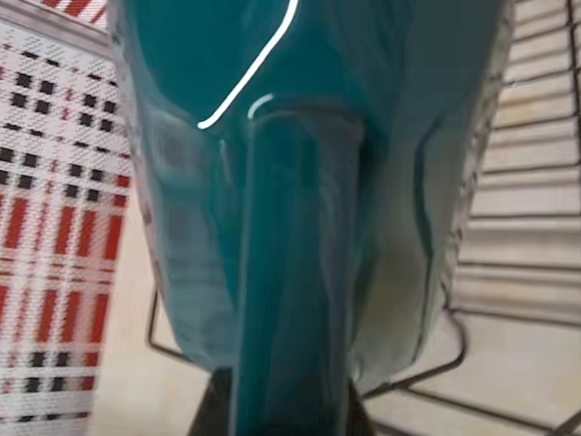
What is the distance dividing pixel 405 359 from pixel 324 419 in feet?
0.166

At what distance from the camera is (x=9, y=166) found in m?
0.718

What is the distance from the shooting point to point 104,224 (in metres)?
0.813

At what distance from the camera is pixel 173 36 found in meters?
0.066

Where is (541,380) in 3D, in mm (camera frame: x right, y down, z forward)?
(136, 80, 295)

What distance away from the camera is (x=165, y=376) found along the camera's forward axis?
594 mm

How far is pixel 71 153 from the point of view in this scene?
0.776 metres

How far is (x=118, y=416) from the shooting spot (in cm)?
66.2

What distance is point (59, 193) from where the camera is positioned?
766 millimetres

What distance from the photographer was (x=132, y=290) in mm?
696

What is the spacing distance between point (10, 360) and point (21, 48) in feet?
1.388

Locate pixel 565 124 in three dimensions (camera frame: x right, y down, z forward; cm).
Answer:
(16.3, -5.3, 29.5)

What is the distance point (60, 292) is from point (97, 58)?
353 mm

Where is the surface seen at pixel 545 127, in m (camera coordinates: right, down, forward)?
(0.155, -0.054, 0.304)

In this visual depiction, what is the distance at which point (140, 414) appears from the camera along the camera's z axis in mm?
623
